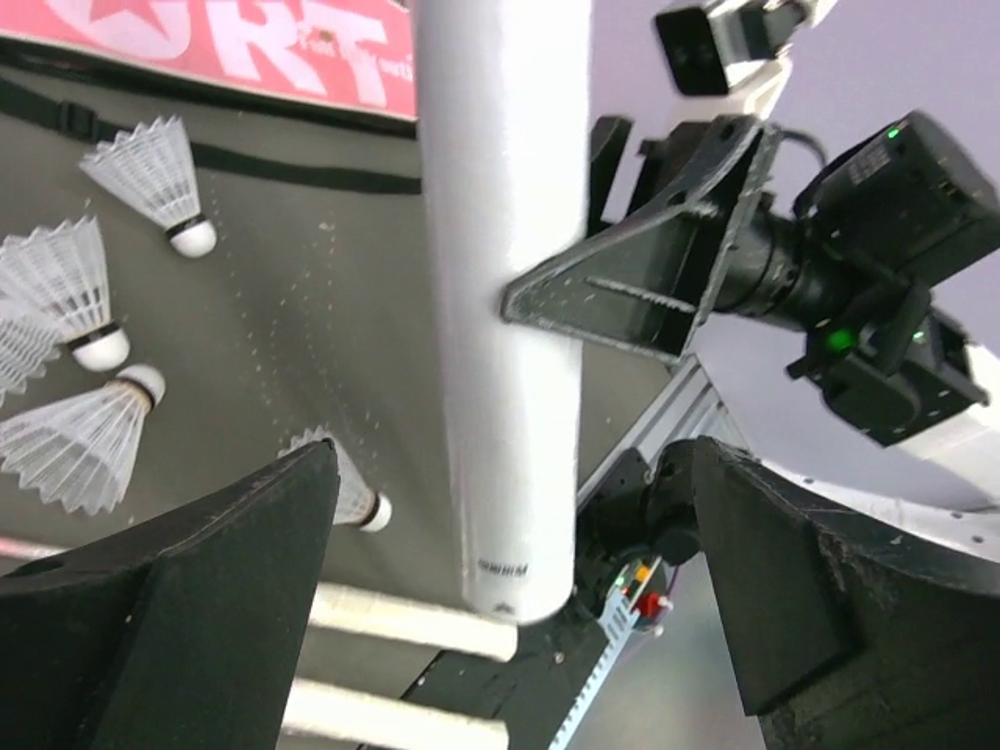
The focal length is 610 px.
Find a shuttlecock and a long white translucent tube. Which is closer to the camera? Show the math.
Shuttlecock: pixel (71, 449), depth ~ 29.1 cm
Long white translucent tube: pixel (502, 63), depth ~ 19.8 cm
Compare the depths: 19.8 < 29.1
Closer: long white translucent tube
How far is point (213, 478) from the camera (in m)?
0.370
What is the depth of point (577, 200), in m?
0.232
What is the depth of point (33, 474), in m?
0.305
